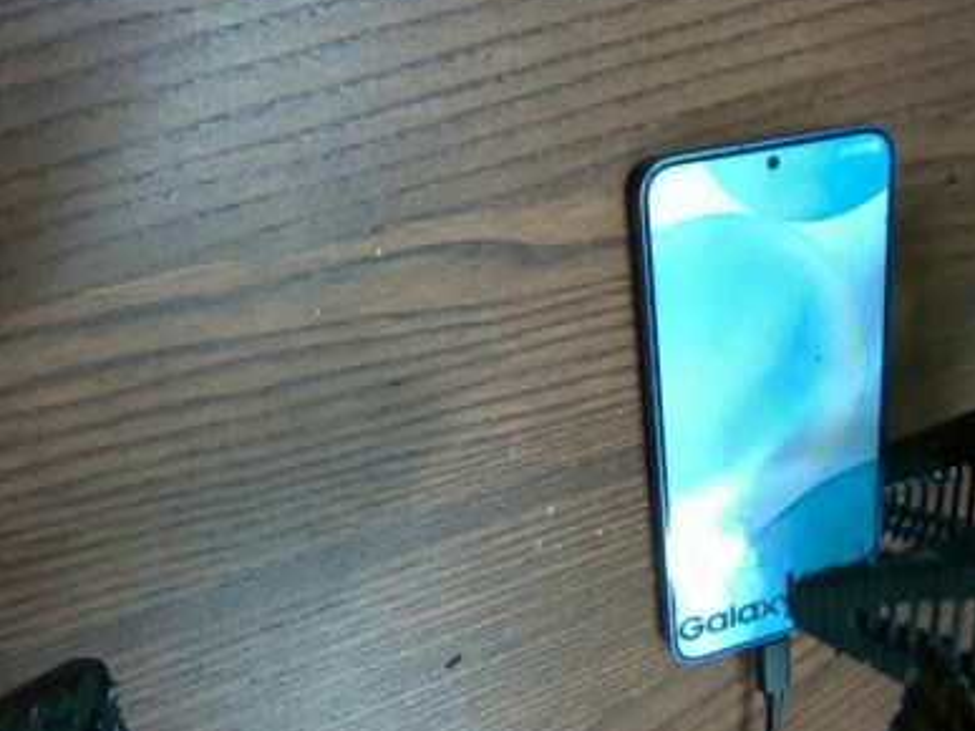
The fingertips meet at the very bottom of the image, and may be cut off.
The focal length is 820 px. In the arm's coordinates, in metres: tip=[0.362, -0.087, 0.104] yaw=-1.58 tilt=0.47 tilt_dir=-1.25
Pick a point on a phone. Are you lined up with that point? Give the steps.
Phone: pixel (764, 212)
Spot straight below the gripper: (307, 427)
Error right in the image: about 0.124 m
Error up in the image: about 0.047 m
Image right, in the arm's axes = (cos(yaw), sin(yaw)) = (cos(-1.58), sin(-1.58)) = (-0.009, -1.000)
Image up, in the arm's axes = (-sin(yaw), cos(yaw)) = (1.000, -0.009)
Move = error right * image right + error up * image up = 0.124 * (-0.009, -1.000) + 0.047 * (1.000, -0.009) = (0.046, -0.124) m
New position = tip + move = (0.362, -0.087) + (0.046, -0.124) = (0.408, -0.211) m
Length of the move = sqrt(0.046^2 + (-0.124)^2) = 0.132 m
Lined up (within 0.02 m)? 0.132 >= 0.02, so no
